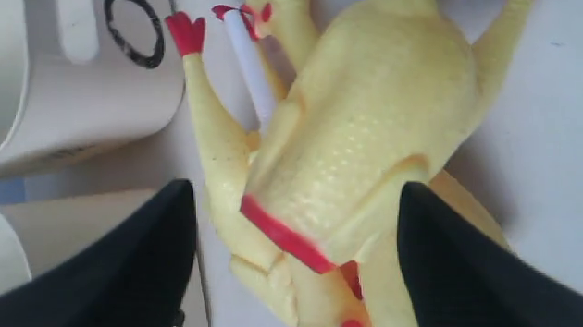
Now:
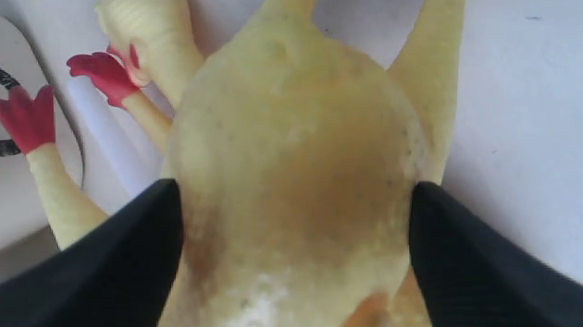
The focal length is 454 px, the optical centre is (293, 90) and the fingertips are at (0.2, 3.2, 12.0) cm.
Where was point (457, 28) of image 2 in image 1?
[516, 33]
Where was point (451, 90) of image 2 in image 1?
[502, 66]
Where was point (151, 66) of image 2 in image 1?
[279, 20]
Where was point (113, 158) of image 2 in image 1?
[247, 69]
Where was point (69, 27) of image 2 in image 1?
out of view
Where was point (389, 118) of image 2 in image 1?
[459, 46]
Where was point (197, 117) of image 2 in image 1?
[345, 25]
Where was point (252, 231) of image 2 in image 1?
[364, 80]
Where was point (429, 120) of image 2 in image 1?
[483, 77]
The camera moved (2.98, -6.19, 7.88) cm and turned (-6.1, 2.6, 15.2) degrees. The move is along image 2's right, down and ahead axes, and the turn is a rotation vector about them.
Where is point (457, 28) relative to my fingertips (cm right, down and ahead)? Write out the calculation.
Same point in image 1: (516, 33)
Lens distortion: small
Without the rotation = (516, 33) rotated by (6.1, -2.6, -15.2) degrees = (467, -69)
Disparity in y = -69 - 28 = -97 px
Pixels from centre = -69 - 90 = -159 px
Depth = (focal length * move down - pixels from centre * move ahead) / disparity = (454 * (-6.19) - (-159) * 7.88) / (-97) = (-2810.26 - (-1252.92)) / (-97) = -1557.34 / (-97) = 16.1 cm
Right of the camera = (x - centre x) * depth / focal length = (457 - 293) * 16.1 / 454 = 5.8 cm
Down from the camera = (y - centre y) * depth / focal length = (28 - 90) * 16.1 / 454 = -2.2 cm
Offset = (right, down, depth) - fingertips = (5.8, -2.2, 16.1) - (0.2, 3.2, 12.0) = (5.6, -5.4, 4.1) cm
Is that point where the fingertips would close? no
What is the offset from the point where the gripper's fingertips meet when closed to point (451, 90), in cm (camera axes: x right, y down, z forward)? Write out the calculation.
Same point in image 1: (502, 66)
Lens distortion: small
Without the rotation = (502, 66) rotated by (6.1, -2.6, -15.2) degrees = (461, -33)
Disparity in y = -33 - 90 = -123 px
Pixels from centre = -33 - 90 = -123 px
Depth = (focal length * move down - pixels from centre * move ahead) / disparity = (454 * (-6.19) - (-123) * 7.88) / (-123) = (-2810.26 - (-969.24)) / (-123) = -1841.02 / (-123) = 15.0 cm
Right of the camera = (x - centre x) * depth / focal length = (451 - 293) * 15.0 / 454 = 5.2 cm
Down from the camera = (y - centre y) * depth / focal length = (90 - 90) * 15.0 / 454 = 0.0 cm
Offset = (right, down, depth) - fingertips = (5.2, 0.0, 15.0) - (0.2, 3.2, 12.0) = (5.0, -3.2, 3.0) cm
Is that point where the fingertips would close? no
